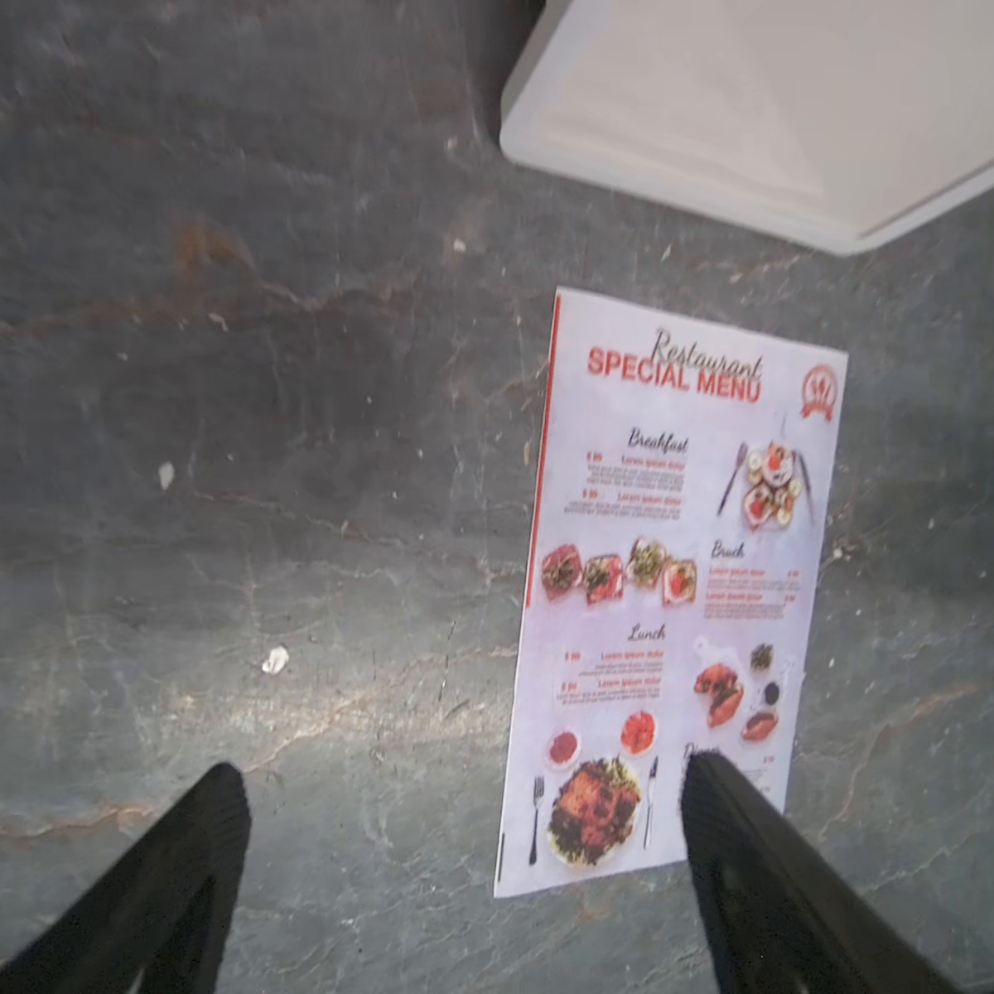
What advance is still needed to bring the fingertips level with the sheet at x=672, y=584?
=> 11.6cm
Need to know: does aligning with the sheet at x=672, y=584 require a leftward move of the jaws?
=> no
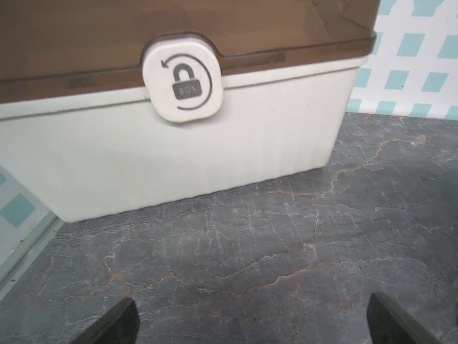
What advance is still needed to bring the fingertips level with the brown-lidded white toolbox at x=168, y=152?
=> 13.2cm
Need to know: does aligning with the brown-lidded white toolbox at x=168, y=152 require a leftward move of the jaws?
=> yes
